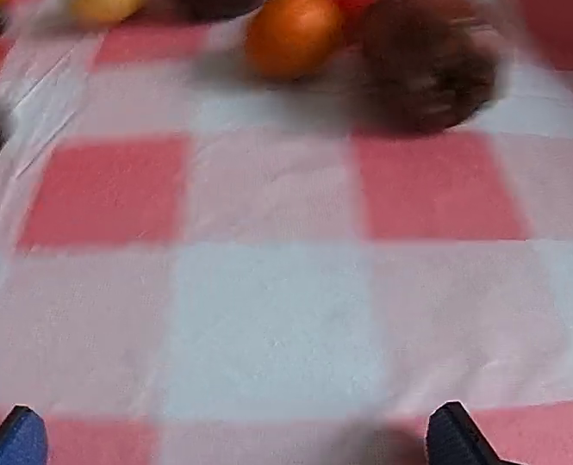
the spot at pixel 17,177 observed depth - 0.182 m
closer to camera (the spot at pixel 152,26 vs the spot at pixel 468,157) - The spot at pixel 468,157
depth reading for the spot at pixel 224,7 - 0.248 m
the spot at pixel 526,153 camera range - 0.191 m
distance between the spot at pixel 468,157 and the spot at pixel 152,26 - 0.172 m
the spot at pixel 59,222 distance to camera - 0.166 m
